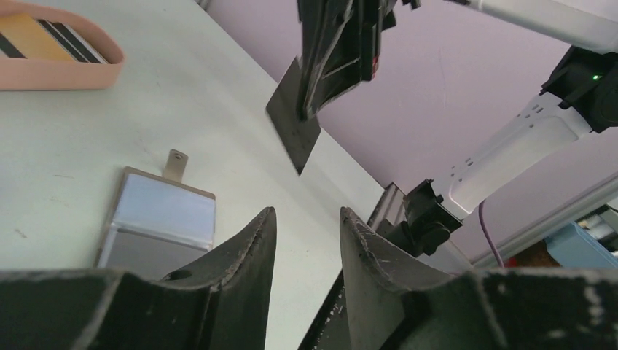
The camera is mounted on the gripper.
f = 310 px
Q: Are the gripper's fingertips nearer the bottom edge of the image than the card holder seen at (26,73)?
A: Yes.
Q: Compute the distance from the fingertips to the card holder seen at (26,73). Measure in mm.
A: Measured at the fingertips, my distance to the card holder seen at (26,73) is 336 mm.
